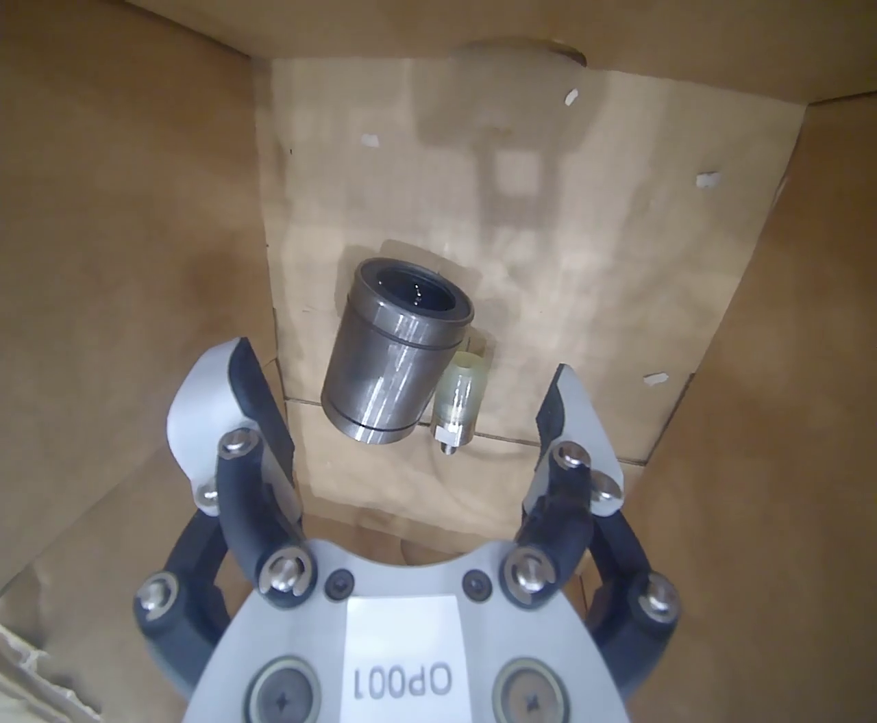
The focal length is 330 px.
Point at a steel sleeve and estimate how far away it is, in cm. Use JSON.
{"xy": [395, 350], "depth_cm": 12.2}
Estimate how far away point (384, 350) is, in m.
0.122
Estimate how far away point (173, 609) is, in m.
0.062
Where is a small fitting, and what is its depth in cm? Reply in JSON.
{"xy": [462, 400], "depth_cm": 16.7}
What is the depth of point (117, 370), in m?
0.104
